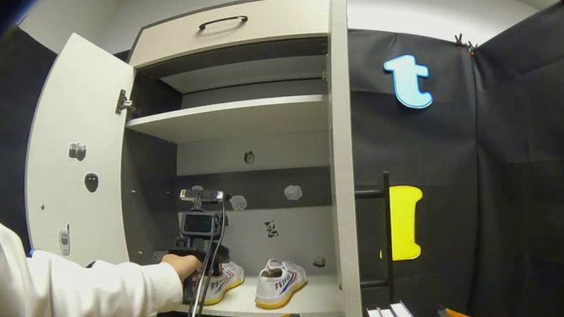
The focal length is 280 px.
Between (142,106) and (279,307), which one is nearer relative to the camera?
(279,307)

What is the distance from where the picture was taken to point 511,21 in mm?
1066

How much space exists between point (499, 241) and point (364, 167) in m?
0.60

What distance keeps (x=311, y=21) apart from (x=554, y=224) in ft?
2.95

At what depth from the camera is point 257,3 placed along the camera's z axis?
0.57 m

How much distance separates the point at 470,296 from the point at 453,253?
0.799ft

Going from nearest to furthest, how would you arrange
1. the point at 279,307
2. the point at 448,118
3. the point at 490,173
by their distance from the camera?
the point at 279,307 < the point at 490,173 < the point at 448,118

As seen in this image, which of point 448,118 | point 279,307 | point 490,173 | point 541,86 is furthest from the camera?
point 448,118

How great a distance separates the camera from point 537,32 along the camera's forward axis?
22.14 inches

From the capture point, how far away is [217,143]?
0.84 m

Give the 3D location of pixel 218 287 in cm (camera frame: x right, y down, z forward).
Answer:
(-15.8, 30.5, 53.5)

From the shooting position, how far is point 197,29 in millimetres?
580

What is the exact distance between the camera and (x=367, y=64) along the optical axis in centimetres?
105.9

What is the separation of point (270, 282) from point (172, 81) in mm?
652

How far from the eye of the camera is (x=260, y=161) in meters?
0.80

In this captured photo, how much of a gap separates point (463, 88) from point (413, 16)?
561 millimetres

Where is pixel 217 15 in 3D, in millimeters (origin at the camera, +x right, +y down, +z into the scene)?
(-185, -391, 580)

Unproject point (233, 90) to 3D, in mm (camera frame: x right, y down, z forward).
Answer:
(-163, -240, 840)

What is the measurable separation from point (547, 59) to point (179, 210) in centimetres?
132.7

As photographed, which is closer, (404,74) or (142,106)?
(142,106)

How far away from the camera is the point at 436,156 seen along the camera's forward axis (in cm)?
92.5

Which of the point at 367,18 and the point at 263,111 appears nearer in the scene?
the point at 263,111

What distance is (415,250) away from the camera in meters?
0.87
